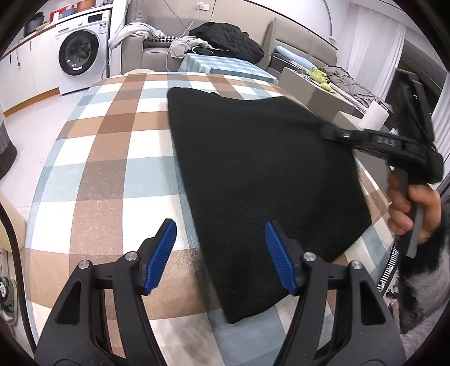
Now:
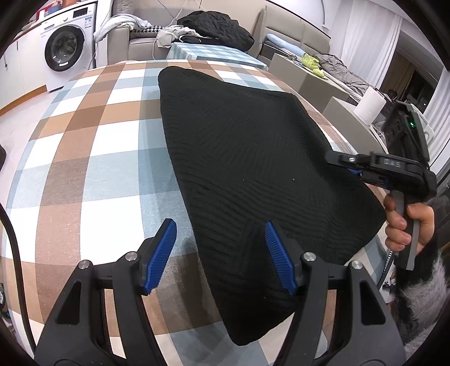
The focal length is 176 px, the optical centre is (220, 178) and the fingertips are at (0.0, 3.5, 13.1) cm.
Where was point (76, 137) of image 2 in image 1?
[108, 140]
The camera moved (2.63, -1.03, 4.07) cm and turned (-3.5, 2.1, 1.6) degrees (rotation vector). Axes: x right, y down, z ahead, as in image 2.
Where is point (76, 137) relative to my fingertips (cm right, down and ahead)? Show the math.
Match in image 1: (108, 140)
Lens distortion: too large to triangulate
Depth ≈ 20.6 cm
Right of the camera ≈ -23.4 cm
Down from the camera ≈ -6.7 cm
Offset = (right, down, depth) - fingertips = (-23.4, -6.7, 20.6) - (0.0, 3.5, 13.1) = (-23.4, -10.2, 7.5) cm
Between the fingers? no
